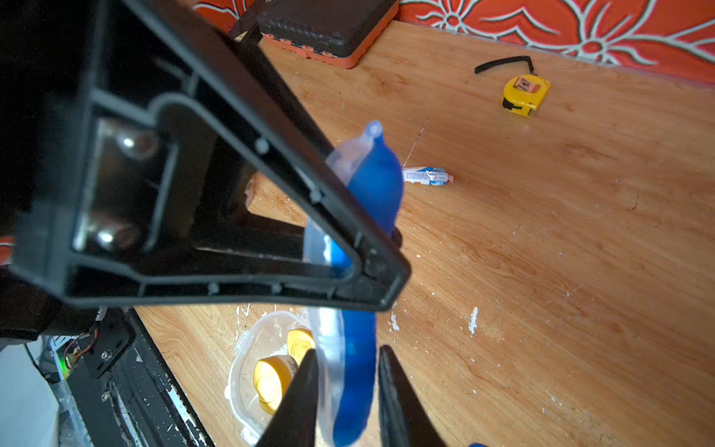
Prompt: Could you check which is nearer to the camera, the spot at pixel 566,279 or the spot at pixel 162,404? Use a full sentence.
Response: Checking the spot at pixel 566,279 against the spot at pixel 162,404, the one with less depth is the spot at pixel 566,279.

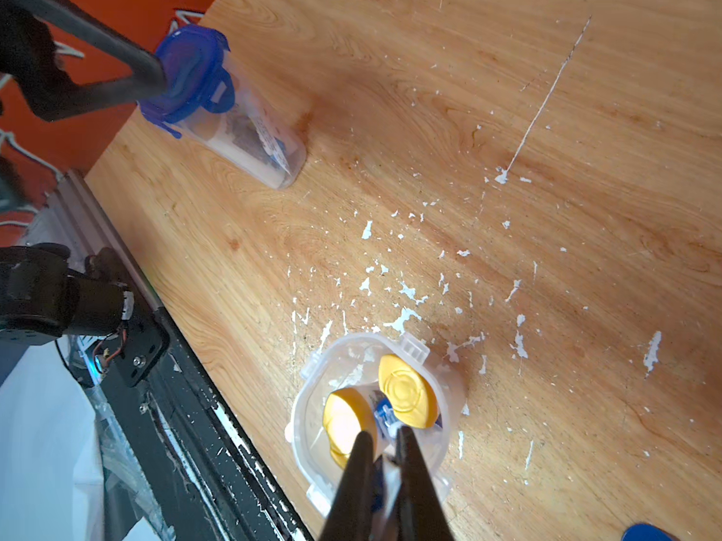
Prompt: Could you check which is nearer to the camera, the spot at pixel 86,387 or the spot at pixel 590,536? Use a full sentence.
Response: Checking the spot at pixel 86,387 against the spot at pixel 590,536, the one with less depth is the spot at pixel 590,536.

